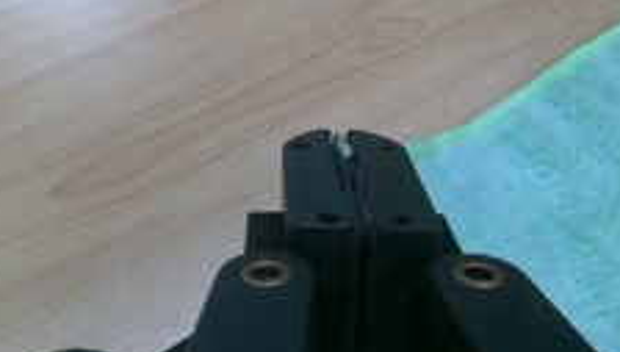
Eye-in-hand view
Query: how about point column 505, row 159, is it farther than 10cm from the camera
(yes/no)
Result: Yes.
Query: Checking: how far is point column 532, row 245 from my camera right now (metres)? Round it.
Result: 0.19m.
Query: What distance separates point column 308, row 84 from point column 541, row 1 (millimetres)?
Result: Approximately 117mm.
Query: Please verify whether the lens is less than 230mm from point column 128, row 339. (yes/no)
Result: Yes.
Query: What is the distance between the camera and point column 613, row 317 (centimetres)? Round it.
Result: Roughly 18cm from the viewpoint.
